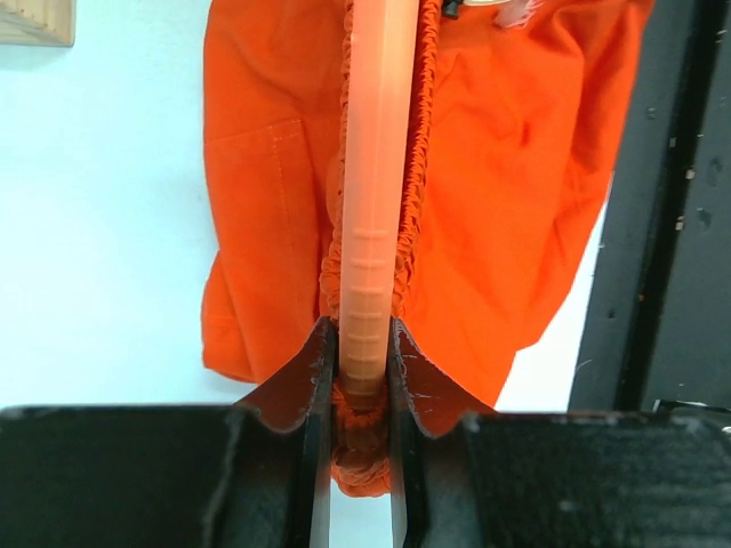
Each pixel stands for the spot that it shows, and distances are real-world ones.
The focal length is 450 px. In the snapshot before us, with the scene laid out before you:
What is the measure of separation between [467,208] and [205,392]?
0.676 ft

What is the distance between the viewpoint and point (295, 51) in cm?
22.4

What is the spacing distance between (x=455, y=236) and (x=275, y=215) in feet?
0.303

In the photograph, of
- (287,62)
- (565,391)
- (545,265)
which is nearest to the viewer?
(287,62)

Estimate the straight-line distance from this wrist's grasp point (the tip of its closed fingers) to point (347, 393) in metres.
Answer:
0.034

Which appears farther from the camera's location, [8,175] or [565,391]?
[8,175]

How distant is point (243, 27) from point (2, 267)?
23.8cm

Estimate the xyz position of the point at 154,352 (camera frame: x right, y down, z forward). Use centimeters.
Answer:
(-14.4, 5.0, 29.7)

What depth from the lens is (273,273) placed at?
22.9 cm

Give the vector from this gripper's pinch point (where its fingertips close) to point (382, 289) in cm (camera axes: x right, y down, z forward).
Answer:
(0.5, -1.5, -3.6)

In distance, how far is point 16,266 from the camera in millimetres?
302

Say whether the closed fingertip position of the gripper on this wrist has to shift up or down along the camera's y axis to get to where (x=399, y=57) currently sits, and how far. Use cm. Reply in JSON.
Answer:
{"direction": "up", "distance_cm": 6.7}

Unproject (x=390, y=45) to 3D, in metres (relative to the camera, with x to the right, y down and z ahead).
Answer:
(0.005, -0.051, 0.098)

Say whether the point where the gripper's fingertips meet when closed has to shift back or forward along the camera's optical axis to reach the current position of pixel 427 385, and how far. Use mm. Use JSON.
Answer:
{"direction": "back", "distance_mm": 59}

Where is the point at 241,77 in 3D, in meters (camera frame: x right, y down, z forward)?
(-0.065, -0.102, 0.226)

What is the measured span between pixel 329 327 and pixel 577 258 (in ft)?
0.571

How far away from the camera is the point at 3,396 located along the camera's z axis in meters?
0.312

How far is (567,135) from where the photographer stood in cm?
23.3

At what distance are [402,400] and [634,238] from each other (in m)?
0.250

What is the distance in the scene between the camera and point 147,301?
0.294 meters

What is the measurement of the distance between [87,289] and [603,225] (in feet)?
1.105

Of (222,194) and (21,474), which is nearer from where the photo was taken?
(21,474)

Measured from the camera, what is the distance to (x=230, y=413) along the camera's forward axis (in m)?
0.037

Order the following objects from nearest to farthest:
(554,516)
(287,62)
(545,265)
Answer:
(554,516)
(287,62)
(545,265)

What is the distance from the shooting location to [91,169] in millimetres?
291

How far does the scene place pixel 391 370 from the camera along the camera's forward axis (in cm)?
10.3

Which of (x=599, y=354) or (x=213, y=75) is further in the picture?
(x=599, y=354)
